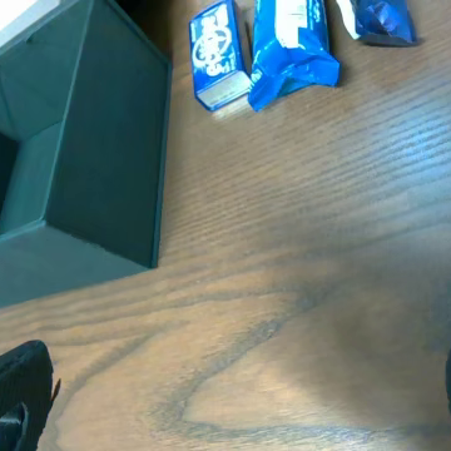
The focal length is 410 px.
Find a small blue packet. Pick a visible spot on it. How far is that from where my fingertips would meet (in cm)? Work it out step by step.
Where the fingertips would meet: at (242, 372), depth ≈ 9.5 cm
Small blue packet: at (295, 64), depth ≈ 22.6 cm
Ahead = object depth - fingertip depth = 22.6 - 9.5 = 13.1 cm
Right of the fingertips ≈ 2.9 cm
Down from the fingertips ≈ -12.4 cm
Total distance = √(ahead² + right² + down²) = √(13.1² + 2.9² + (-12.4)²) = 18.3 cm
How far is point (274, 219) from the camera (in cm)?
22.3
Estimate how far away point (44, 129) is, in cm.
38.8
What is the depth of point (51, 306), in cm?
29.1
